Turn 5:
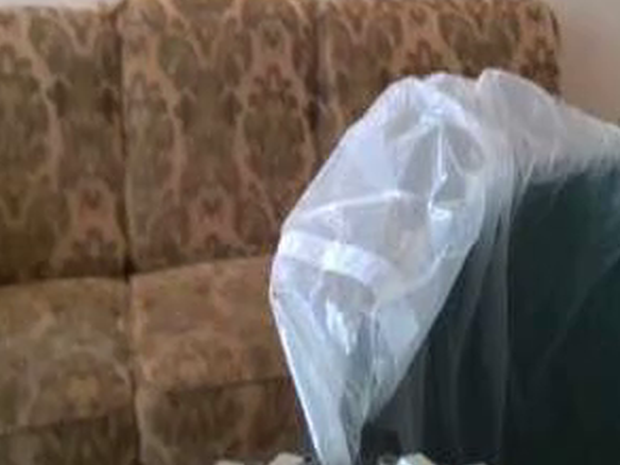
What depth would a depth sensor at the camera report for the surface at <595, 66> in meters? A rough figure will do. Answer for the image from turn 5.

2.5

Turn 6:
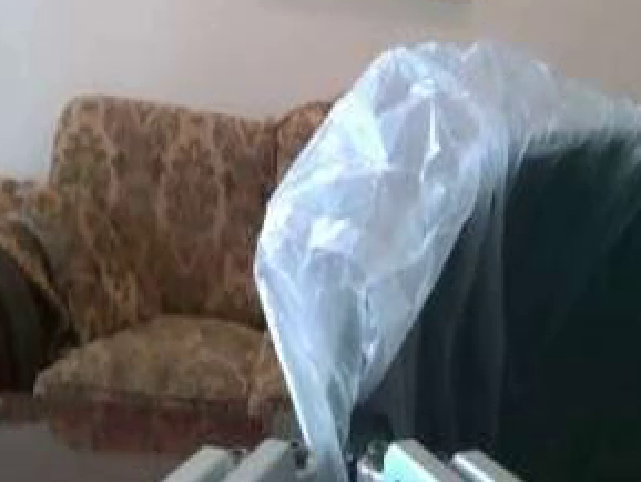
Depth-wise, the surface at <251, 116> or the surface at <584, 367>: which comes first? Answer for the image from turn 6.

surface at <584, 367>

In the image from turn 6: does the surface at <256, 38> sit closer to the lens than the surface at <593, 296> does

No.

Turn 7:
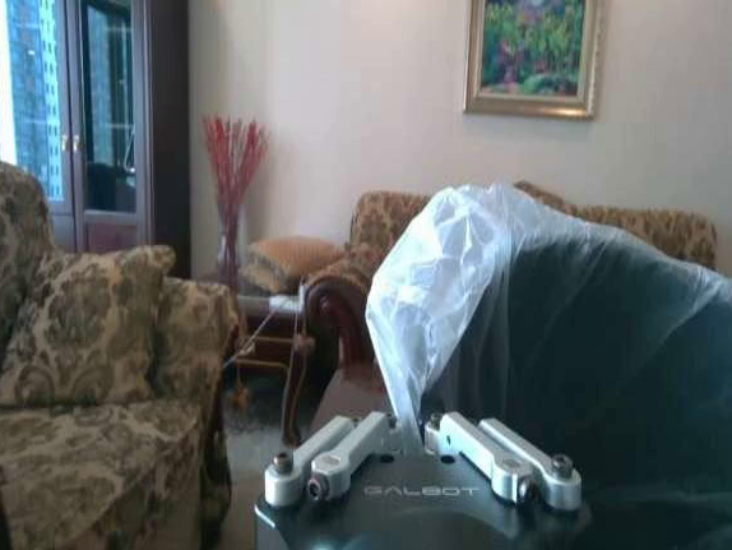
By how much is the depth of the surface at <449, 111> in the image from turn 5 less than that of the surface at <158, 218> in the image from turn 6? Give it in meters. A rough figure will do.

2.1

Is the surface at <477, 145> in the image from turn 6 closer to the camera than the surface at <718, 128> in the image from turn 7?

Yes.

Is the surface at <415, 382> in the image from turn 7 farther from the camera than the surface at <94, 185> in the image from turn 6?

No.

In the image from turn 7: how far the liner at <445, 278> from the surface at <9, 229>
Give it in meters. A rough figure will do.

1.6

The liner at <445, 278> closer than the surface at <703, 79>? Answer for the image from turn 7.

Yes.

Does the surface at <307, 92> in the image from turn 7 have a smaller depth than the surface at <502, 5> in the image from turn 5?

No.

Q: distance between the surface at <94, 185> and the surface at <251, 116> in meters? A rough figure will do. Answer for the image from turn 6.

0.6

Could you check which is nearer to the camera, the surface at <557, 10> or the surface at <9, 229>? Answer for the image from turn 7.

surface at <9, 229>

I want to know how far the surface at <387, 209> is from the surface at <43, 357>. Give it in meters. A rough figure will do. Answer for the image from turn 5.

1.2

